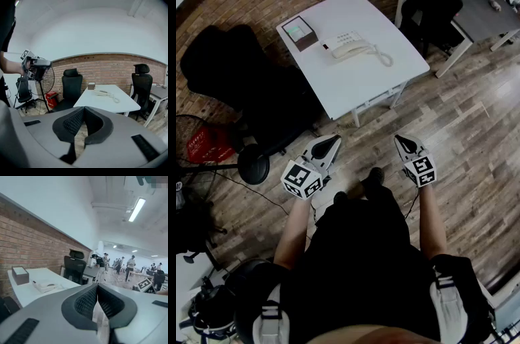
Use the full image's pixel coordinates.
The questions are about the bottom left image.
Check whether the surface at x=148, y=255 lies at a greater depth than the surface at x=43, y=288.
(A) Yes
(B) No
A
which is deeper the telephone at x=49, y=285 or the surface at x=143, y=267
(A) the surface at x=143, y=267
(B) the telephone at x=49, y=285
A
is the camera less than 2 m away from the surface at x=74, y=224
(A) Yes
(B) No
A
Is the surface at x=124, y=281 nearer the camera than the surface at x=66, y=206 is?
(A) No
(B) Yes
A
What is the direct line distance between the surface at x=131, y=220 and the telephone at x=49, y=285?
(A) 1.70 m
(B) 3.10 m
B
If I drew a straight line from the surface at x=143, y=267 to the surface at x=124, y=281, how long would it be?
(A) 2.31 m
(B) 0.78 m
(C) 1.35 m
A
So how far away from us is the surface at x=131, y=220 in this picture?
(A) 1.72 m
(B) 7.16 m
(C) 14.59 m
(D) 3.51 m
A
